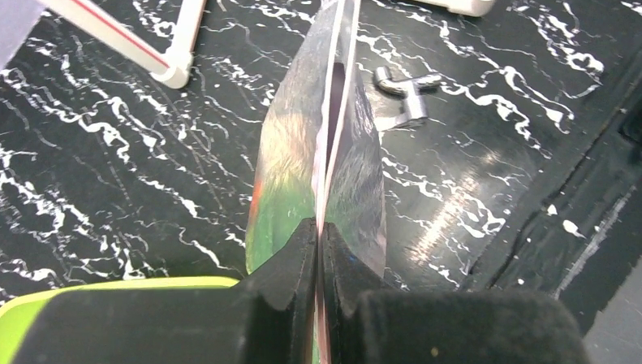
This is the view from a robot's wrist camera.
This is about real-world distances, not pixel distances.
[INFO] spatial distance point <196, 101> to point <71, 261>: 28.6 cm
[INFO] range point <544, 42> to point <105, 173>: 61.5 cm
[INFO] point <152, 4> to point <437, 264> straight line: 53.2 cm
[INFO] distance from camera to point <544, 42>: 44.3 cm
[INFO] camera depth of point <71, 261>: 49.0 cm
[INFO] lens-to-point <196, 101> distance: 48.5 cm
[INFO] viewer distance to point <575, 82>: 43.7 cm
